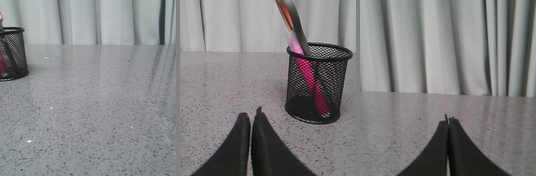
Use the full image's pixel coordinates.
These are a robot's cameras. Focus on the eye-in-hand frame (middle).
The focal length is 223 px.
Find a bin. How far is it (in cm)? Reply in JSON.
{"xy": [332, 92], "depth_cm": 29.9}
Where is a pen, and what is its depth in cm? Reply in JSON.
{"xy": [308, 76], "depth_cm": 29.2}
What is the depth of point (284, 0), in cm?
29.6
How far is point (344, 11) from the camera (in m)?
0.667
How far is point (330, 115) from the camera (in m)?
0.309
